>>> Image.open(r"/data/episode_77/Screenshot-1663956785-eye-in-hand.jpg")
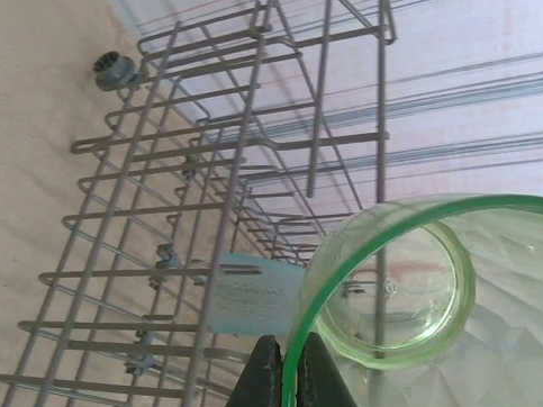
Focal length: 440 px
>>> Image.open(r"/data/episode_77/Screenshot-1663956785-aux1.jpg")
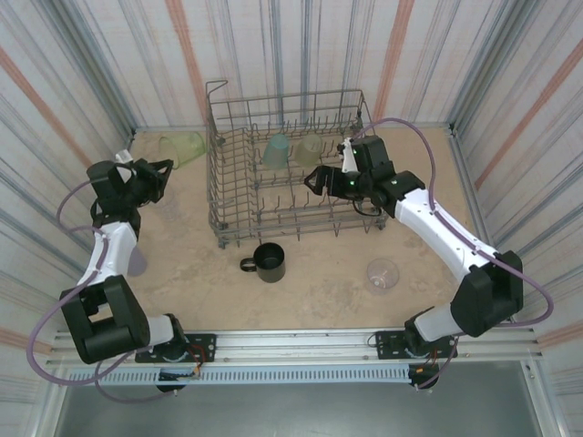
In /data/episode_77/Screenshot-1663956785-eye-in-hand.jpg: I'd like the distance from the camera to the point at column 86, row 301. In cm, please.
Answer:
~34.3 centimeters
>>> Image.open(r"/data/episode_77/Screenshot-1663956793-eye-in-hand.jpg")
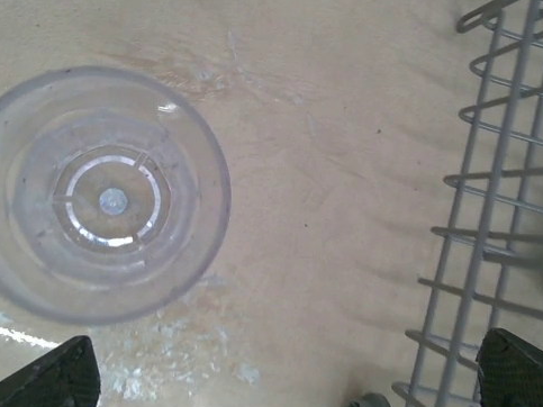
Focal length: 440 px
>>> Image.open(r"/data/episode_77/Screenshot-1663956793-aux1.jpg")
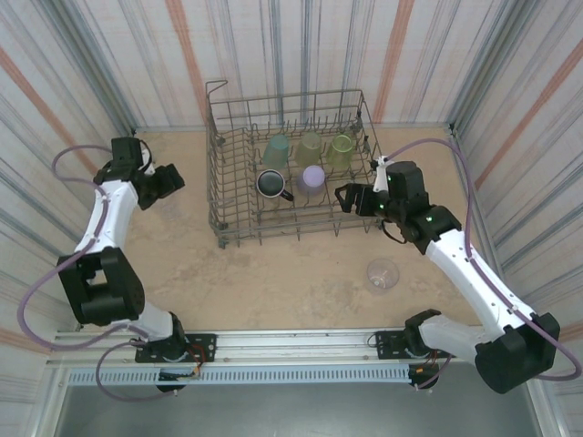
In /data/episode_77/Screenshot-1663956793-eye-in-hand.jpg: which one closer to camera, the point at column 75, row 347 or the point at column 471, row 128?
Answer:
The point at column 75, row 347
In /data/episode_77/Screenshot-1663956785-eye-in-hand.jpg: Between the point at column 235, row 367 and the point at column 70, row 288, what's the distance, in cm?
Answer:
~28.4 centimeters
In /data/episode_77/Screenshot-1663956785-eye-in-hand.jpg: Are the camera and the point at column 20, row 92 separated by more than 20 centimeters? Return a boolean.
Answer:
True
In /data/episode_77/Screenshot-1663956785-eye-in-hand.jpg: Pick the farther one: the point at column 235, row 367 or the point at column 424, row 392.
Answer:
The point at column 235, row 367
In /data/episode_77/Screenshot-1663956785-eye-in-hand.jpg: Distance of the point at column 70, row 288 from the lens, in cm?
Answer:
~32.9 centimeters
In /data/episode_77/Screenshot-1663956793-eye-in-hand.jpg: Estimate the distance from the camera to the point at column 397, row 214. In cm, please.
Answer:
~27.6 centimeters
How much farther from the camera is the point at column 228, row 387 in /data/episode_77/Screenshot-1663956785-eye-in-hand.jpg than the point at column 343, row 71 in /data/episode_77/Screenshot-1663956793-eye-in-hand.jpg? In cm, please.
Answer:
27.0 centimeters
